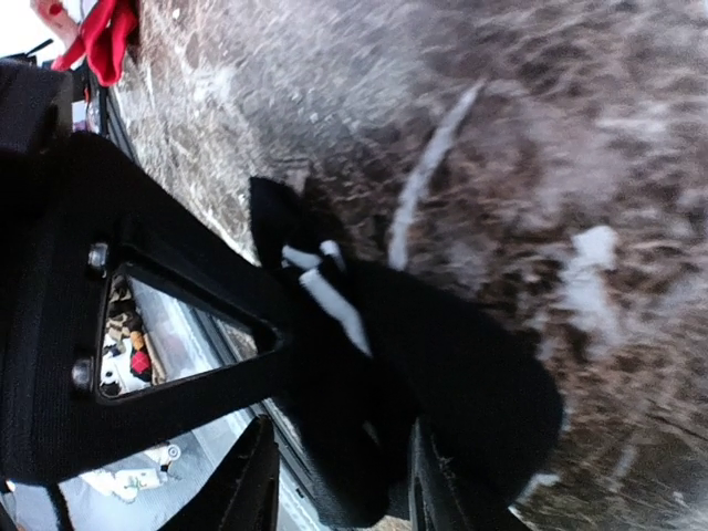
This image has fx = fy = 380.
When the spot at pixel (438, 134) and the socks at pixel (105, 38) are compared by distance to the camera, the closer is the spot at pixel (438, 134).
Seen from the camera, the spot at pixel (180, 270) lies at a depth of 8 cm.
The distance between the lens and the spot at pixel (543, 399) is 6 cm.
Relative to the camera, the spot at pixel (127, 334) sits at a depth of 60 cm.
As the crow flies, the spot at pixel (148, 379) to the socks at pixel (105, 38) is 56 cm.
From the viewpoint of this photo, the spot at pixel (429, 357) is 8 cm away.
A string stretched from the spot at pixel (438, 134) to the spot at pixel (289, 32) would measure 5 cm.
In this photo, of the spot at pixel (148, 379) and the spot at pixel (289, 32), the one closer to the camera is the spot at pixel (289, 32).
